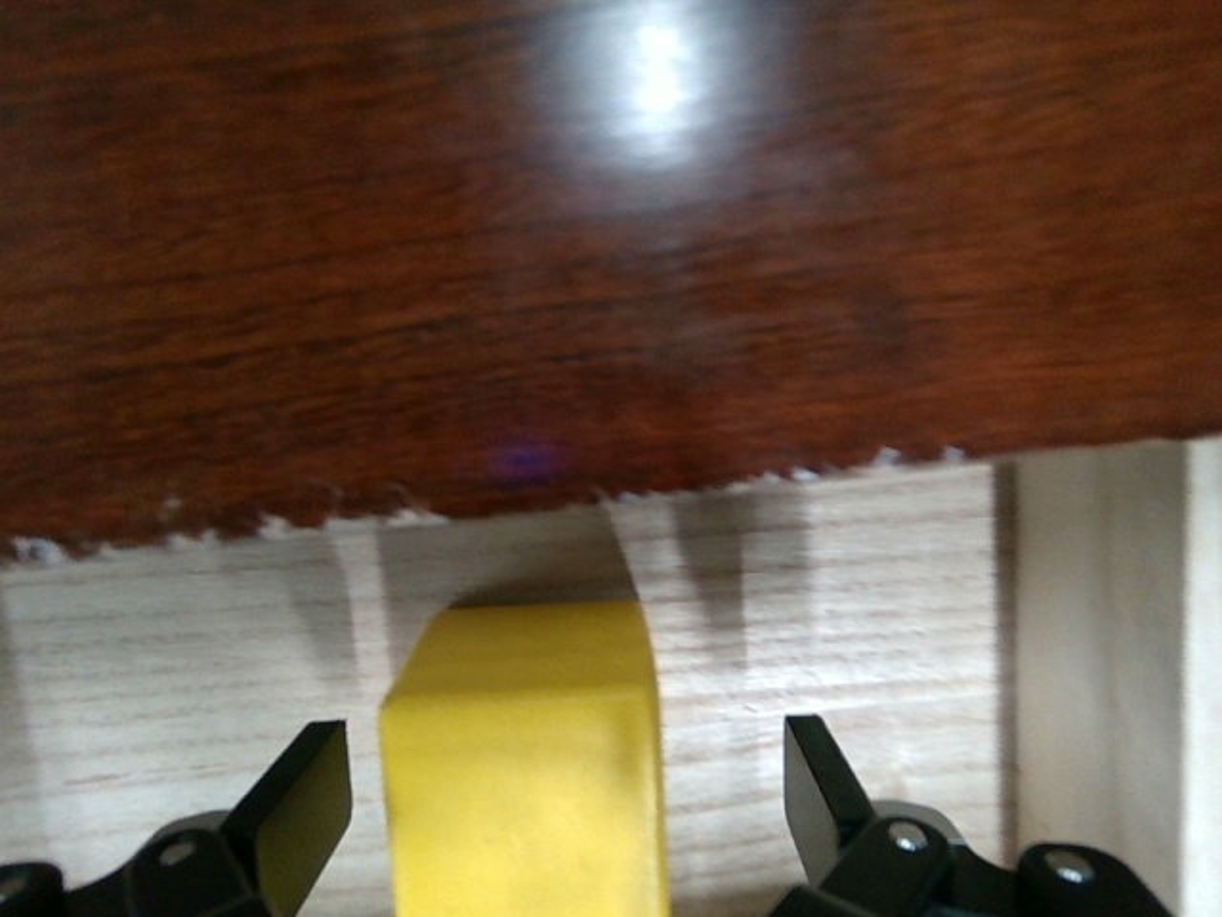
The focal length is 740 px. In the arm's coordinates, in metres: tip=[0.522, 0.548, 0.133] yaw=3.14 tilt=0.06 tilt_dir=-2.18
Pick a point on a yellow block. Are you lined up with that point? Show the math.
Yellow block: pixel (520, 715)
Going straight down, the gripper lands at: (566, 730)
Error right in the image ≈ -0.007 m
Error up in the image ≈ 0.018 m
Image right, in the arm's axes = (cos(yaw), sin(yaw)) = (cos(3.14), sin(3.14)) = (-1.000, 0.002)
Image up, in the arm's axes = (-sin(yaw), cos(yaw)) = (-0.002, -1.000)
Move = error right × image right + error up × image up = -0.007 × (-1.000, 0.002) + 0.018 × (-0.002, -1.000) = (0.007, -0.018) m
Goal = tip + move = (0.522, 0.548) + (0.007, -0.018) = (0.529, 0.530) m
Distance to move = √(0.007² + (-0.018)²) = 0.019 m
Lined up (within 0.02 m)? 0.019 < 0.02, so yes
